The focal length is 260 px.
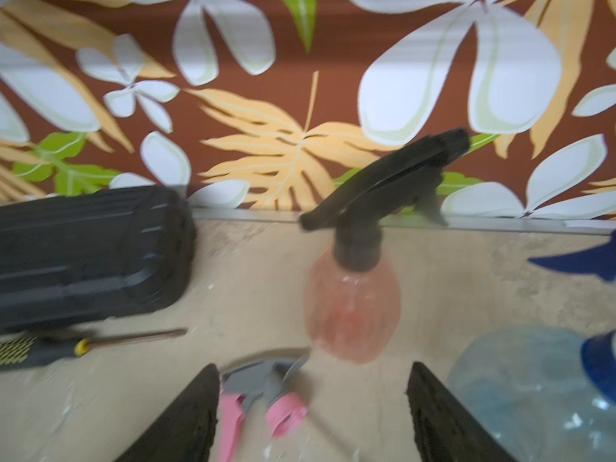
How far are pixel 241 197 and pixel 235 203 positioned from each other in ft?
0.062

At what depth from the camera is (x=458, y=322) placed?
0.264 m

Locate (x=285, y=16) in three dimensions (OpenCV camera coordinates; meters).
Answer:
(-0.020, -0.175, 0.226)

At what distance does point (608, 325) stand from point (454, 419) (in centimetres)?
32.0

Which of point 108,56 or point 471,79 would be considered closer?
point 471,79

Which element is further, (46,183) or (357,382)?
(46,183)

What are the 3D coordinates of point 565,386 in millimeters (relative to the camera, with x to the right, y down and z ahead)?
(133, 75, 131)

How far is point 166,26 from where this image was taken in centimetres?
24.3

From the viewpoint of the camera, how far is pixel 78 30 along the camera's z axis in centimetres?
25.5

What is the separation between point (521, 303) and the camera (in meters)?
0.270

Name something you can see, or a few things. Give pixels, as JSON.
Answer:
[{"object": "orange-red bottle", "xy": [351, 307]}]

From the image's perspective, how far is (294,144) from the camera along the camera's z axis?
12.59 inches

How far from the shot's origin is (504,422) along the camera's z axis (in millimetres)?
162

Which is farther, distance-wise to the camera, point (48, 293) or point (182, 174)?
point (182, 174)

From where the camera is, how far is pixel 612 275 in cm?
28.2

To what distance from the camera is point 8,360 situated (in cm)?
24.9

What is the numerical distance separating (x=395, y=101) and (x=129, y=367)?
1.208 ft

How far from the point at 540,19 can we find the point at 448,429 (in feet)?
0.966
